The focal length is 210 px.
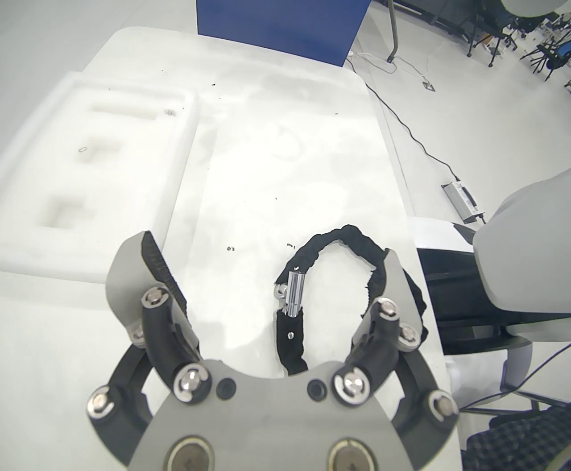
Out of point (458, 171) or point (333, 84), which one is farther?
point (458, 171)

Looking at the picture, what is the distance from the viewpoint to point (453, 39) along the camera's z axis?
2.96 m

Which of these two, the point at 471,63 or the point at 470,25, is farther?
the point at 470,25

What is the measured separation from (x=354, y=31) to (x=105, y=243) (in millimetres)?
707

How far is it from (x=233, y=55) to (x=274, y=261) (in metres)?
0.49

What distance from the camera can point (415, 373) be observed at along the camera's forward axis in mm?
74

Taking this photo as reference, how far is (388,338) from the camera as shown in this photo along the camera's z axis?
75 mm

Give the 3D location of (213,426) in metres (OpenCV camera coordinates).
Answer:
(-0.015, 0.047, 0.052)

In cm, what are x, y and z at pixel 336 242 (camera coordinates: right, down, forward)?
(9.2, 0.4, 31.0)

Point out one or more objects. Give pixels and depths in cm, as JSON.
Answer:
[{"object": "blue panel", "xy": [286, 27], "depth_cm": 49.8}, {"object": "cylinder", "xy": [294, 294], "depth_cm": 22.9}]

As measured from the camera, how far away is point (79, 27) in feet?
4.33

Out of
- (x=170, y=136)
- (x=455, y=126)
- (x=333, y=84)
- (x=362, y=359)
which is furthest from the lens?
(x=455, y=126)

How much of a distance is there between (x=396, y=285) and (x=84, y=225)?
0.29 m

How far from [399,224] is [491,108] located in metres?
3.17

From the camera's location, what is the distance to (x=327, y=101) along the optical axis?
45.6 cm

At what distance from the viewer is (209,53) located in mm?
448

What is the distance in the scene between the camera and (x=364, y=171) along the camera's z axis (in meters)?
0.39

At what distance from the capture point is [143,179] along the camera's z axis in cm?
25.1
